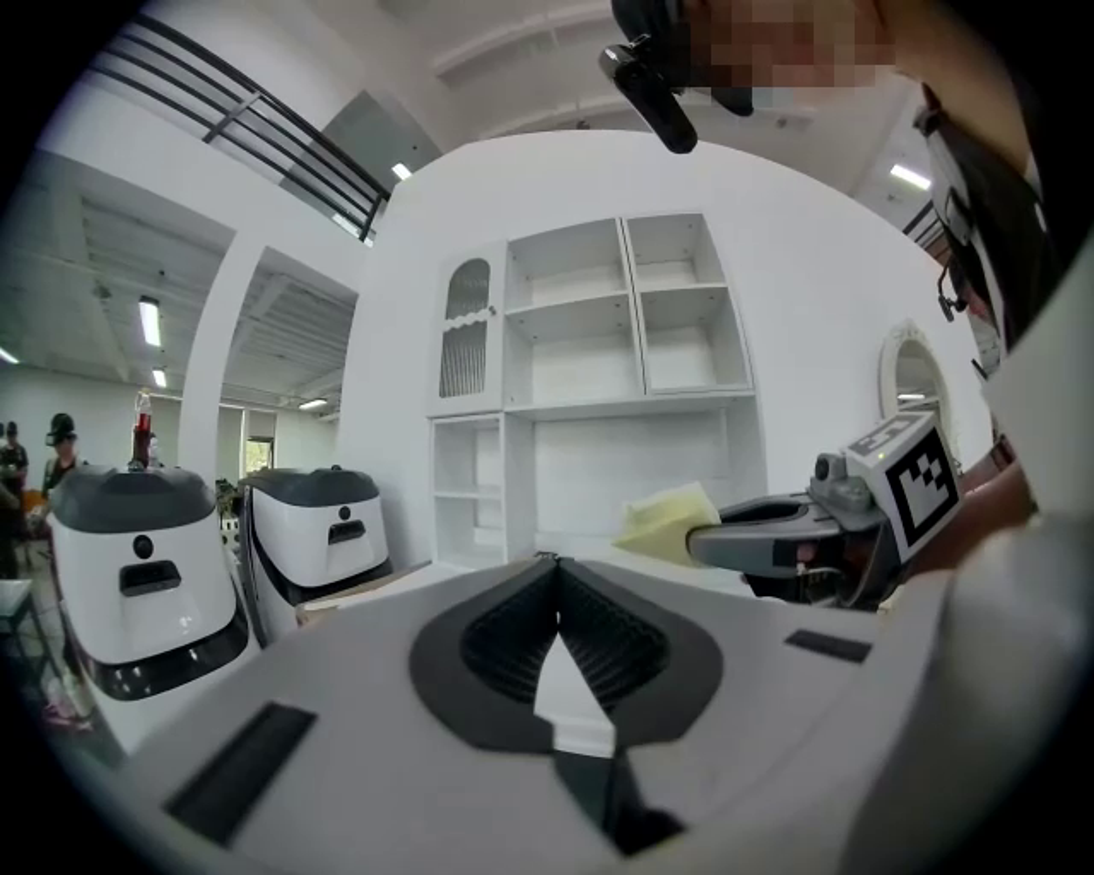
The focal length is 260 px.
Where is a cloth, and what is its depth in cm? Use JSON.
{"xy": [669, 520], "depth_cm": 18.2}
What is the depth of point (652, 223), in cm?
67.9
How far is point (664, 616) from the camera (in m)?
0.06
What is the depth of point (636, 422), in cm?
88.0
